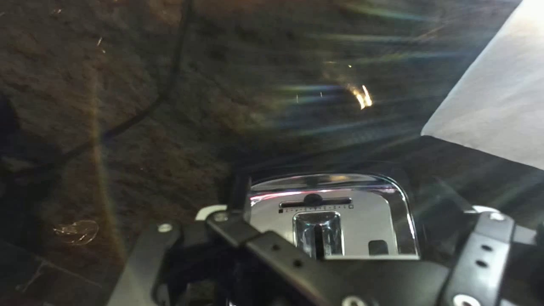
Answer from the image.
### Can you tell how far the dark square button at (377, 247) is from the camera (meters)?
roughly 0.217 m

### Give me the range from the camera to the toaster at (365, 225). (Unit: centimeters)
roughly 22.6 cm

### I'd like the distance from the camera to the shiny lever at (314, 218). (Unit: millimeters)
roughly 235 mm

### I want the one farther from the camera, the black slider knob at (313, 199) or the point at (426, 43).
the black slider knob at (313, 199)

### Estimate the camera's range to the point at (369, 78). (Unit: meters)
roughly 0.225 m

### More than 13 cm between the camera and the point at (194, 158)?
yep

